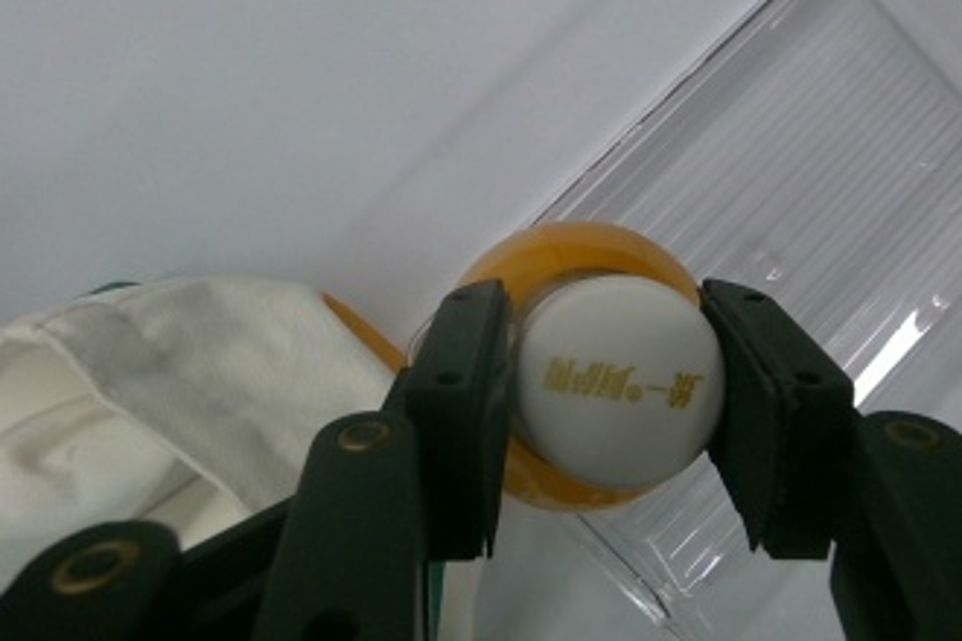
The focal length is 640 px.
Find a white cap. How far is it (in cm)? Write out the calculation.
Location: (616, 351)
Edge pixels: (616, 488), (624, 275)
Size in pixels = √((624 − 616)² + (488 − 275)²) = 213 px
True size ≈ 3.1 cm
Distance from the camera = focal length × true size ÷ size in pixels = 640 × 3.1 ÷ 213 = 9.3 cm
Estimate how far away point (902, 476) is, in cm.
6.3
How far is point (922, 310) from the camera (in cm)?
27.7
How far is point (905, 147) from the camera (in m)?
0.278
